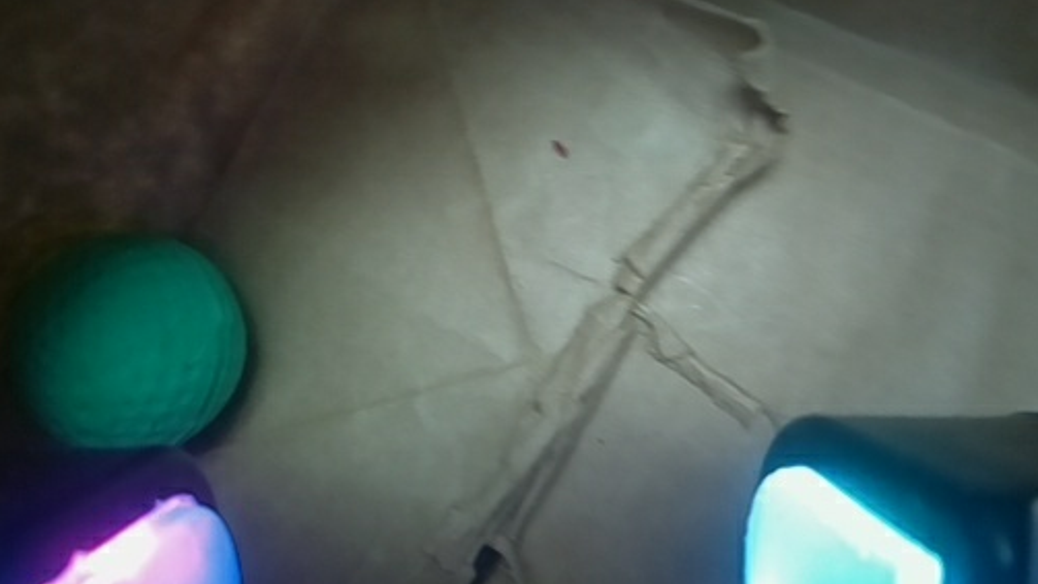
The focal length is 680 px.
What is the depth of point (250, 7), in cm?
13.9
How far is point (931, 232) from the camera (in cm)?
11.5
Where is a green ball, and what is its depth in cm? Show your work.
Position in the image: (128, 333)
Endpoints: (15, 341), (246, 341)
Apparent size = 246 - 15 = 231 px
Actual size ≈ 3.8 cm
Depth = focal length · actual size / apparent size = 680 · 3.8 / 231 = 11.2 cm
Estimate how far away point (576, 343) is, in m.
0.123
